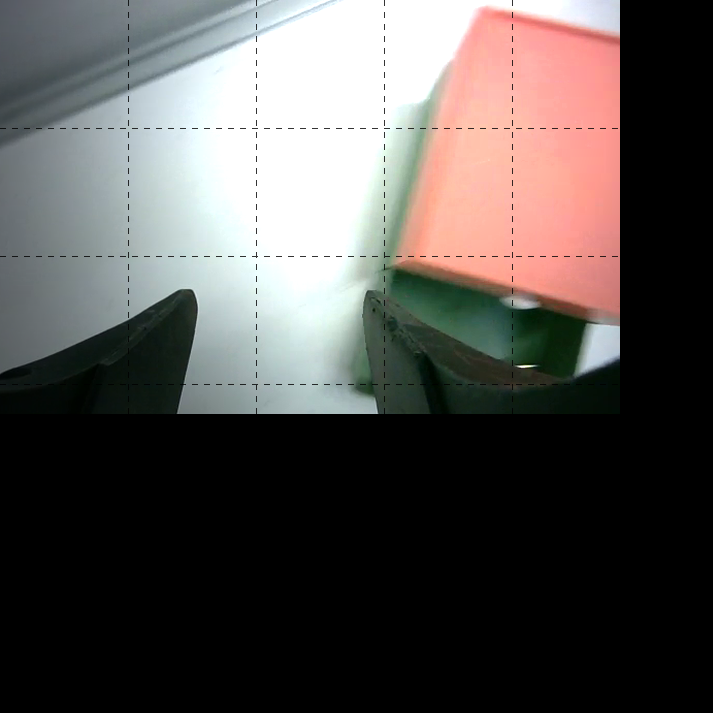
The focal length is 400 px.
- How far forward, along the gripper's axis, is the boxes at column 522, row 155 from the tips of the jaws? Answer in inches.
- Around 6.2 inches
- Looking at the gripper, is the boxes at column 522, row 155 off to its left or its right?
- Right
